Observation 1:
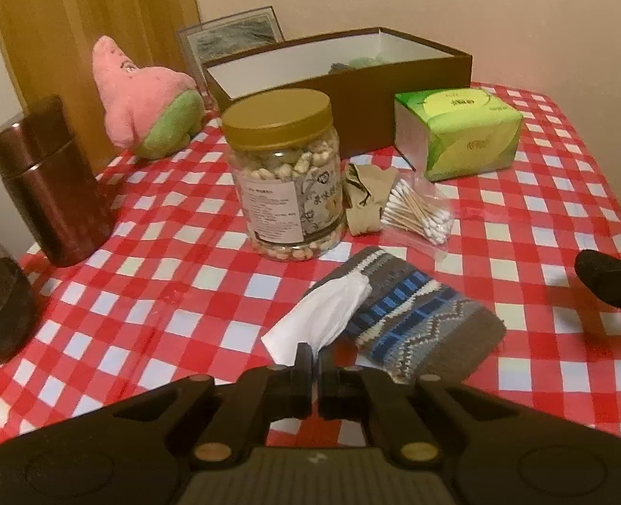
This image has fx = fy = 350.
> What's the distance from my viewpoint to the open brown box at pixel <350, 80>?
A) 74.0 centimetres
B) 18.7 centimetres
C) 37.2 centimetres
C
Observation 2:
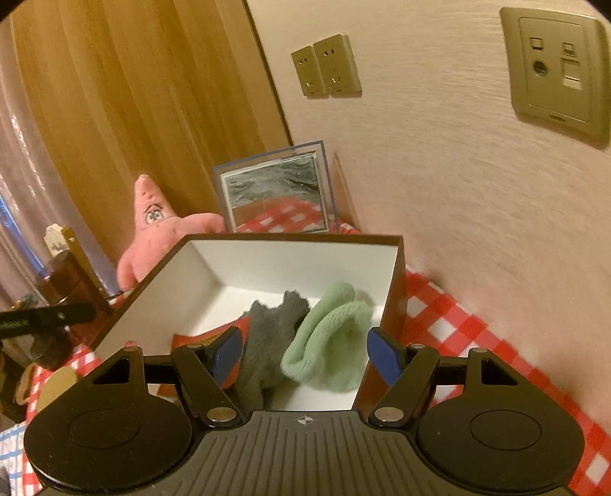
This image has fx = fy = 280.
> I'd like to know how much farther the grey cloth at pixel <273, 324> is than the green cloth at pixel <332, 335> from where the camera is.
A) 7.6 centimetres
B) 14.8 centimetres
A
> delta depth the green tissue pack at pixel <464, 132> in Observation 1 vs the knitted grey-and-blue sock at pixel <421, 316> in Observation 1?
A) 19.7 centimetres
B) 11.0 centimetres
B
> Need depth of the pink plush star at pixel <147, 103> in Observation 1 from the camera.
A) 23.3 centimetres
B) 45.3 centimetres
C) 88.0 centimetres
B
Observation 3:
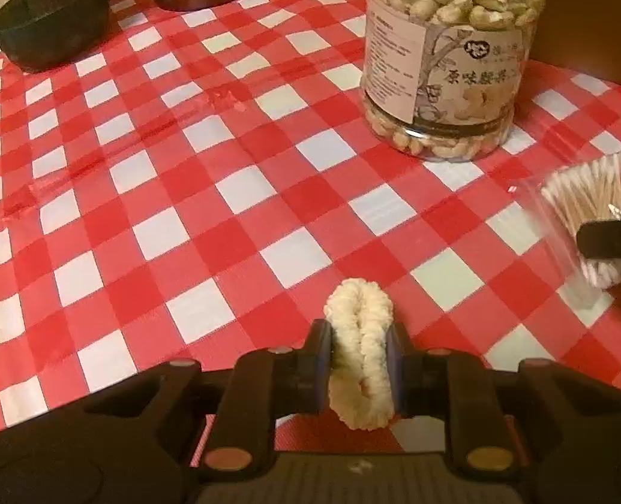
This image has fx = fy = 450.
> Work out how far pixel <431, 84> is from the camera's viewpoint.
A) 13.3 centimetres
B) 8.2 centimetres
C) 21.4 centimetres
C
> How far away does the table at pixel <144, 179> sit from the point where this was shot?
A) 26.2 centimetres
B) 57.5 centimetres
A
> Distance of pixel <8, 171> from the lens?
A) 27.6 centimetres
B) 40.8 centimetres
A
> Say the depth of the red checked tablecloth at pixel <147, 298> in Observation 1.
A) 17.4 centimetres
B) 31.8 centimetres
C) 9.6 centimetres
B
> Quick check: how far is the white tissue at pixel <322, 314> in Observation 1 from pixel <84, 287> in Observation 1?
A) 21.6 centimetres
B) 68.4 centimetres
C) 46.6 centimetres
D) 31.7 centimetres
D
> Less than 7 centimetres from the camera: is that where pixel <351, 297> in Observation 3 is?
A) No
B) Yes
A
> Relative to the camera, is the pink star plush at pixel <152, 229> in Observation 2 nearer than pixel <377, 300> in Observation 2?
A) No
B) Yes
A
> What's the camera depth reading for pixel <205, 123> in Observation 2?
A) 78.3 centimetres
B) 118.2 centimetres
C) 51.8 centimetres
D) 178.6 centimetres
C
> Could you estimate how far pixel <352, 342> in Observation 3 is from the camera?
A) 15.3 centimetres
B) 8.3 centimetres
A
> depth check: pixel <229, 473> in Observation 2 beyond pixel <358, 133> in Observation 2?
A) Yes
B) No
B
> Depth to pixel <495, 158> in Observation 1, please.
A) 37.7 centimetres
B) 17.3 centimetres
A
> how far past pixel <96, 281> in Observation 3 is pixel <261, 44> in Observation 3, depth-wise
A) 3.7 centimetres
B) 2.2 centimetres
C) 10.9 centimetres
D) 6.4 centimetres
C
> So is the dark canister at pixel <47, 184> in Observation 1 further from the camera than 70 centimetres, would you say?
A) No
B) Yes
A
